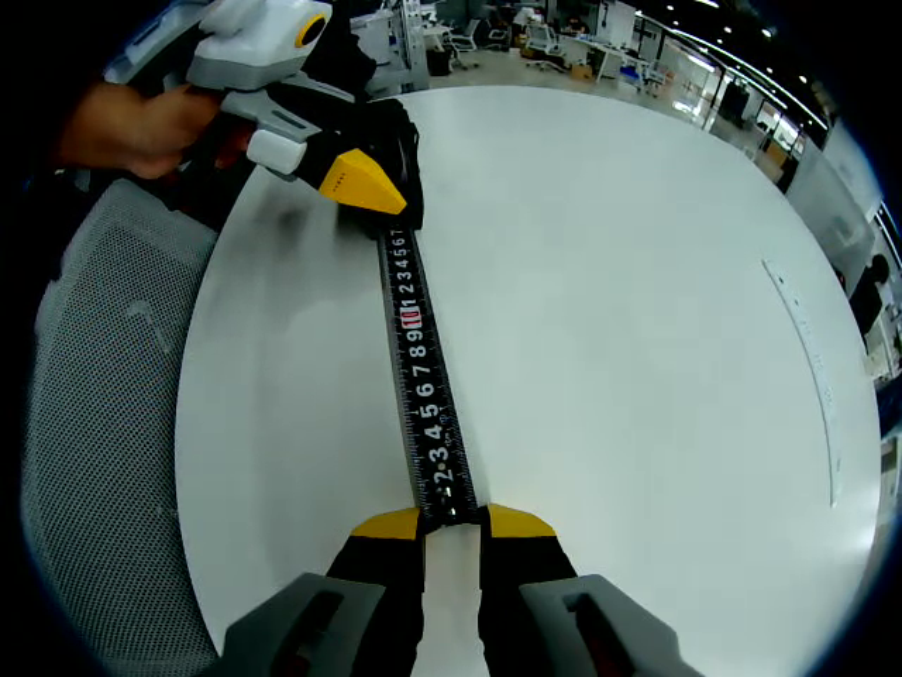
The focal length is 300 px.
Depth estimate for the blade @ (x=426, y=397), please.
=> 123 millimeters
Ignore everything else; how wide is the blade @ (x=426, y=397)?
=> 22 millimeters
